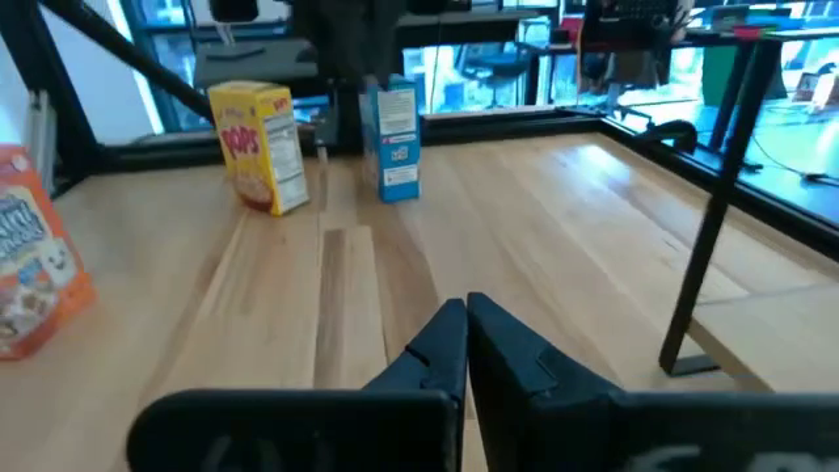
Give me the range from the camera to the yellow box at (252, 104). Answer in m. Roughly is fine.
approx. 0.39 meters
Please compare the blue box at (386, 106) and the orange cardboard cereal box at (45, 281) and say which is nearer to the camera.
the orange cardboard cereal box
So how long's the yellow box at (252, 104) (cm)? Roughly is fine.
approx. 13 centimeters
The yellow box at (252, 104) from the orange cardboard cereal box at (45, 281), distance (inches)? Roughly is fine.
approx. 8 inches
